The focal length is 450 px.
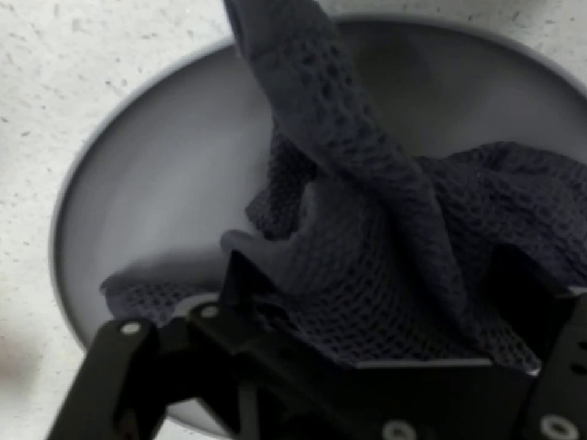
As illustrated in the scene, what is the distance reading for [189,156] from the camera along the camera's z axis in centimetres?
17.7

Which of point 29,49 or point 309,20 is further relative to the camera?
point 29,49

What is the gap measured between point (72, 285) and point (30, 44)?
0.106 meters

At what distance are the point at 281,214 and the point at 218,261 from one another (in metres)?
0.051

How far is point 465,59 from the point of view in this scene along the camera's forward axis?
15.2cm

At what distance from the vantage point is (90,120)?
173 millimetres

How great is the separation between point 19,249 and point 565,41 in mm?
245

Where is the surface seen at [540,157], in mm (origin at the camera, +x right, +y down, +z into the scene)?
(94, -24, 172)

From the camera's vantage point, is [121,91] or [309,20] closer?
[309,20]

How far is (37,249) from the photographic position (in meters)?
0.210

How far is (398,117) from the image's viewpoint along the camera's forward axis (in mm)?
170

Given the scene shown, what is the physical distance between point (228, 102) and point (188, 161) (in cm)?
3.1

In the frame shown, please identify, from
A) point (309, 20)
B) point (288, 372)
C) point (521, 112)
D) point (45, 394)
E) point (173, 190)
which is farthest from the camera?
point (45, 394)

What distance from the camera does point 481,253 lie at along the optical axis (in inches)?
6.20

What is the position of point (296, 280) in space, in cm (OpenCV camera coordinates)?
(0.1, 1.8, 13.1)

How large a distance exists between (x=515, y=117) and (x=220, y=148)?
11.3cm

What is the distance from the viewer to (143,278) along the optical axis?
0.713ft

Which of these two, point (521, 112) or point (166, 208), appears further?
point (166, 208)

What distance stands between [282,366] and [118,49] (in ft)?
0.422

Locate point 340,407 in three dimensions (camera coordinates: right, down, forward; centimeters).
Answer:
(0.8, 3.2, 7.5)

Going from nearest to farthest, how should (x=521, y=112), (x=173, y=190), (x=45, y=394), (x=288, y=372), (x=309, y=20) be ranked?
(x=288, y=372), (x=309, y=20), (x=521, y=112), (x=173, y=190), (x=45, y=394)

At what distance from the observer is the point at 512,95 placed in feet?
0.529

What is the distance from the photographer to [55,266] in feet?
0.638
